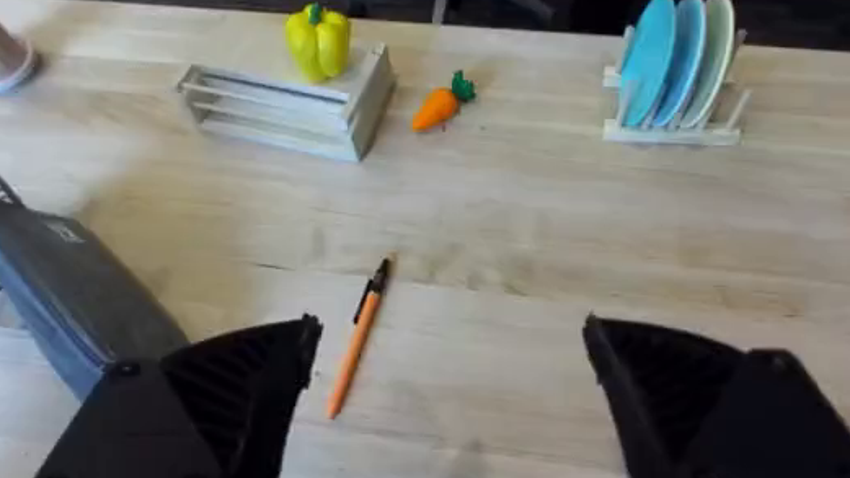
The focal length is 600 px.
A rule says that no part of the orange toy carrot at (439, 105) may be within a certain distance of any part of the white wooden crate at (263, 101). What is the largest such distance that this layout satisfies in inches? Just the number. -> 1.3
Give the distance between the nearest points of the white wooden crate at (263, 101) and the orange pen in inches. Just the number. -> 4.4
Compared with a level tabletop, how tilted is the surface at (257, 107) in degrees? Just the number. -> 70
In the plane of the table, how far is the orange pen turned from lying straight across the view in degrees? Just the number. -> 73
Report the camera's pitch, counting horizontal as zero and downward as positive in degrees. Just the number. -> 61
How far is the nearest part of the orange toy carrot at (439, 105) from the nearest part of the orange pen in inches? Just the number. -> 5.6
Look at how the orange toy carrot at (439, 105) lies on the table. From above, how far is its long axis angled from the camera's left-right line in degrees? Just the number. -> 43
